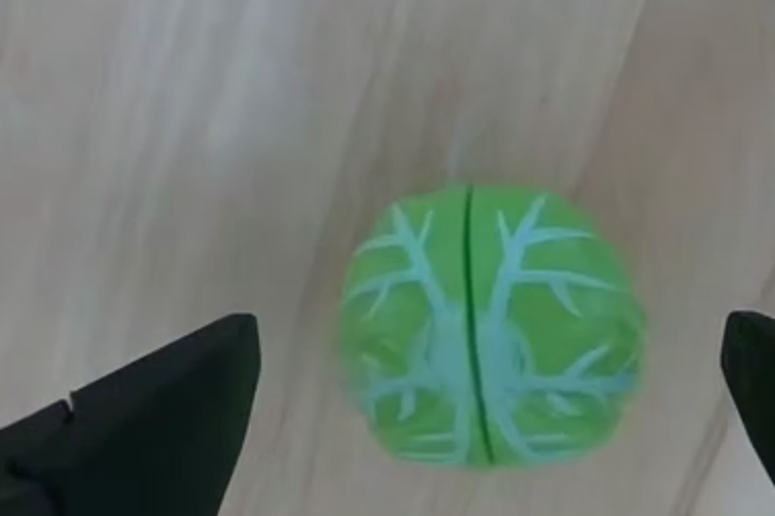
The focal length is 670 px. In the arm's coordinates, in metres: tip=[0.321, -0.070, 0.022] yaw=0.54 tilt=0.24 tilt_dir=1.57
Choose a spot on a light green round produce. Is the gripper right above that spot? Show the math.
Light green round produce: pixel (494, 334)
Spot straight below the gripper: (498, 348)
Offset right in the picture ≈ -0.004 m
Offset up in the picture ≈ 0.007 m
Picture right, in the arm's axes = (cos(yaw), sin(yaw)) = (cos(0.54), sin(0.54)) = (0.858, 0.514)
Picture up, in the arm's axes = (-sin(yaw), cos(yaw)) = (-0.514, 0.858)
Move = offset right × picture right + offset up × picture up = -0.004 × (0.858, 0.514) + 0.007 × (-0.514, 0.858) = (-0.007, 0.004) m
Goal = tip + move = (0.321, -0.070) + (-0.007, 0.004) = (0.314, -0.066) m
Length of the move = √((-0.007)² + 0.004²) = 0.008 m
Lined up (within 0.02 m)? 0.008 < 0.02, so yes
